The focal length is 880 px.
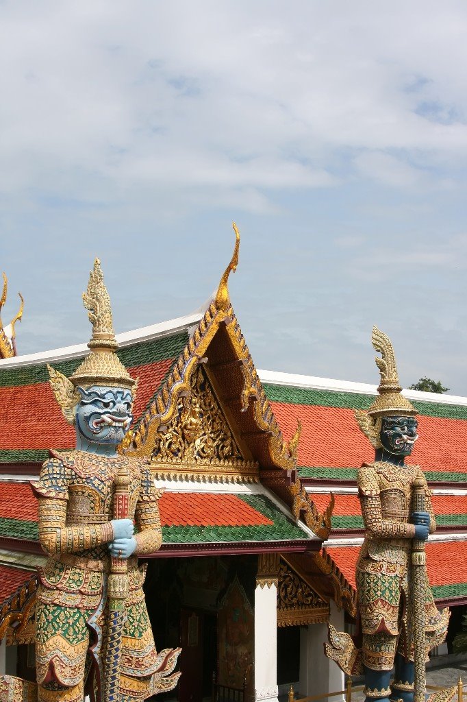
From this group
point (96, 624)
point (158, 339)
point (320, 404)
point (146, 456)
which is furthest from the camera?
point (320, 404)

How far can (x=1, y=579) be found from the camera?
862 cm

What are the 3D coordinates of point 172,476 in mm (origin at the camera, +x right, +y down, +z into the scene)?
(-669, 1388, 9711)

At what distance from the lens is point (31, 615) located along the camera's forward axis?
8727 millimetres

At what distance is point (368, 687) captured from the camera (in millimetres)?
8805

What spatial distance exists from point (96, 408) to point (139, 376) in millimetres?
3492

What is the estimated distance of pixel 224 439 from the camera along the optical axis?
406 inches

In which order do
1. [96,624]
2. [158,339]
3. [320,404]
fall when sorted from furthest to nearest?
[320,404] > [158,339] > [96,624]

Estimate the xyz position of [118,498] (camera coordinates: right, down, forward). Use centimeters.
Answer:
(-91, 115, 690)

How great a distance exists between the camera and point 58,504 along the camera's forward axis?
22.1 ft

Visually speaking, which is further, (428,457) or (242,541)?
(428,457)

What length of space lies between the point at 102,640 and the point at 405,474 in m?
3.67

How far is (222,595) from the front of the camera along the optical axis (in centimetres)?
1054

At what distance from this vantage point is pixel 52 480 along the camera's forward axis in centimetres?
679

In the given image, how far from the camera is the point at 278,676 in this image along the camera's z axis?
12.2 m

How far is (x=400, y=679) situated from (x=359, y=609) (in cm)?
87

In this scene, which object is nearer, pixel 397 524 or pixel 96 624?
pixel 96 624

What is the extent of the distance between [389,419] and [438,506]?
189 inches

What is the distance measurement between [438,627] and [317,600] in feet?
6.86

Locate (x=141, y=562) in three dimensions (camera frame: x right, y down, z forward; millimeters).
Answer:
(-1109, 2544, 10586)

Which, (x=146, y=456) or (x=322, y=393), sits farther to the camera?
(x=322, y=393)

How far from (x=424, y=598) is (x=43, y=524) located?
13.8 feet

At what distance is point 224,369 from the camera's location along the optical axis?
10.1 metres
